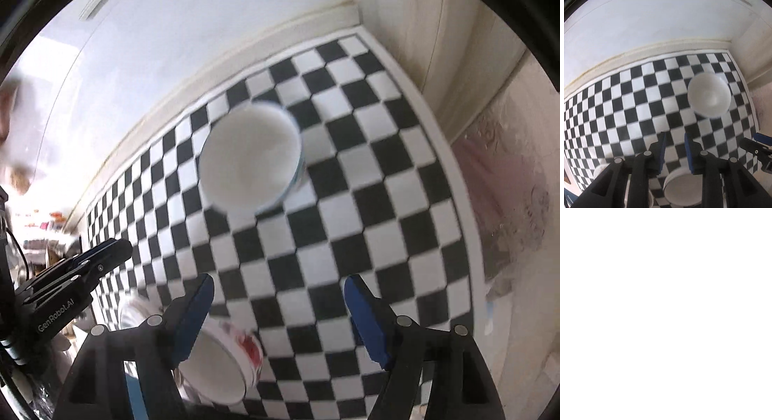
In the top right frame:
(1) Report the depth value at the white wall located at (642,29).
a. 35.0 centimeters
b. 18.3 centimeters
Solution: b. 18.3 centimeters
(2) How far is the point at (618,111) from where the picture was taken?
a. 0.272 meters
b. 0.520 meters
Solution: a. 0.272 meters
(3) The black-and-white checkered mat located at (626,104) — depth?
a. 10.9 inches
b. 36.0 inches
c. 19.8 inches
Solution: a. 10.9 inches
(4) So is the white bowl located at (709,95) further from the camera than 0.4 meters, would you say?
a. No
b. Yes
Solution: a. No
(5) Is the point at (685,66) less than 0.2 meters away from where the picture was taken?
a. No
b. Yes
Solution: a. No
